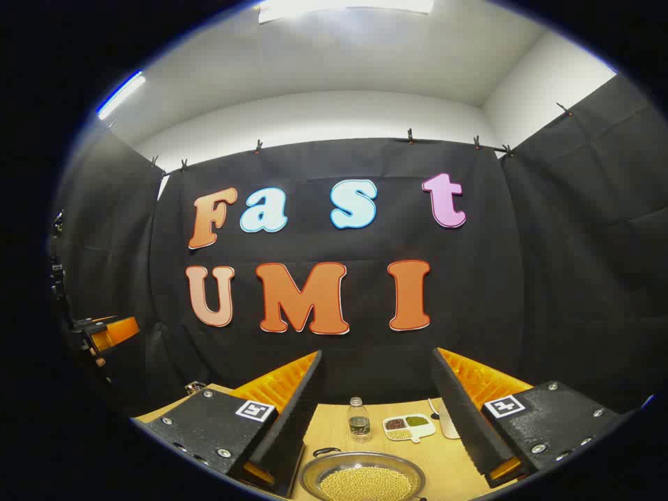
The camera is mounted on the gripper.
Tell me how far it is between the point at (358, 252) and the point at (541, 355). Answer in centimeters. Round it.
approx. 96cm
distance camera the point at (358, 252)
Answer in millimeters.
approx. 852mm
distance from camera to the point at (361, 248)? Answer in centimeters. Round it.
approx. 85cm
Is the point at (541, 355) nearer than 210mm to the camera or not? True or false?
false
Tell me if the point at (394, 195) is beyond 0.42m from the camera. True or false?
true
